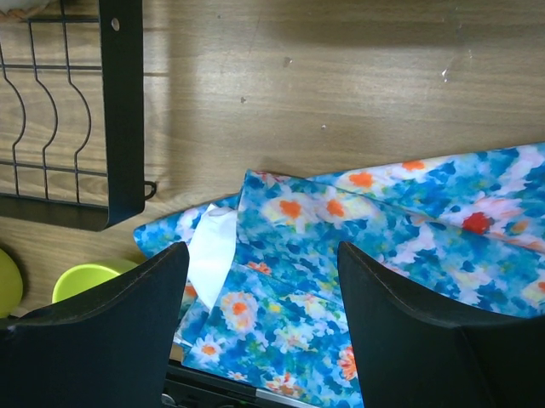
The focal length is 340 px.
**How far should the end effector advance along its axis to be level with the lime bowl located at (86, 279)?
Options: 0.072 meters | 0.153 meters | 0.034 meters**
0.072 meters

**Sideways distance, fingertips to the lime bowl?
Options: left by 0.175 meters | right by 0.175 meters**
left by 0.175 meters

